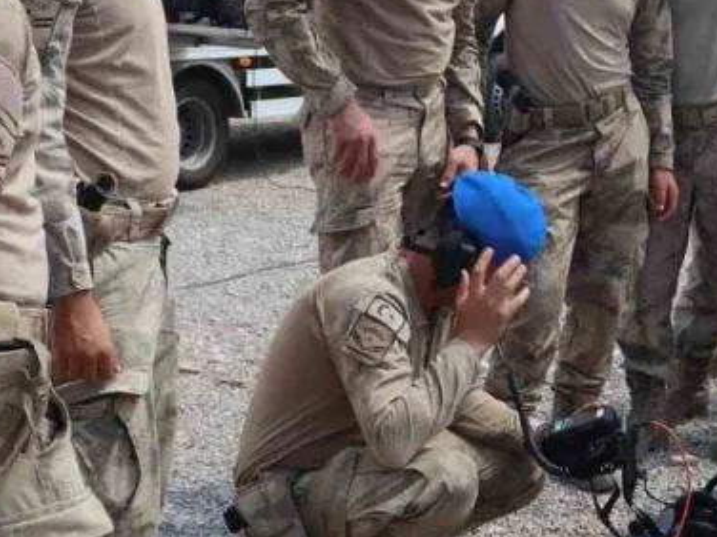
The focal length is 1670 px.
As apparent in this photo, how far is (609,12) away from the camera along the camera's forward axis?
16.8 feet

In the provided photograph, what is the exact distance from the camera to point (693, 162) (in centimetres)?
557

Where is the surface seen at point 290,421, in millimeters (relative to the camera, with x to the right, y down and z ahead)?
(-156, 361, 3982)

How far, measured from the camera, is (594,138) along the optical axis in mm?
5113

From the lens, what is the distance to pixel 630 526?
425 cm

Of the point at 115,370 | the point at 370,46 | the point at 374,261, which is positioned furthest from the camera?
the point at 370,46

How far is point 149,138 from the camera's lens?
3414 mm

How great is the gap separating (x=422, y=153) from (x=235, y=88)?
6818mm

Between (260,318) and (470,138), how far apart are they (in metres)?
2.95

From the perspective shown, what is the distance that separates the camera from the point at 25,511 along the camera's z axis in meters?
2.47

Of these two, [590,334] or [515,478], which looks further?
[590,334]

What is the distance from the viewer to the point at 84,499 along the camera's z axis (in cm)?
257

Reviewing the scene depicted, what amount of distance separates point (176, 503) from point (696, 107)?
2118 mm

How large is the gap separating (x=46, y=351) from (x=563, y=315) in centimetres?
307

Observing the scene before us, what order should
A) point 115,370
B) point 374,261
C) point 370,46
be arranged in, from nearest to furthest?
point 115,370 → point 374,261 → point 370,46

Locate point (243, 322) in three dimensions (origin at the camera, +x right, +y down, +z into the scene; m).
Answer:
(-0.50, 0.24, 7.59)

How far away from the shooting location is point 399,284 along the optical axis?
3739 millimetres

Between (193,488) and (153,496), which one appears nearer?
(153,496)

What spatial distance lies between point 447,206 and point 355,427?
61cm

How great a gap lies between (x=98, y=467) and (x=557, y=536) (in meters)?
2.03

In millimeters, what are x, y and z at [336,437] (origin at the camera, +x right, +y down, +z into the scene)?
(-50, 397, 3977)

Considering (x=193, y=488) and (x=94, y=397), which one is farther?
(x=193, y=488)

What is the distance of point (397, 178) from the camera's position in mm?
4668
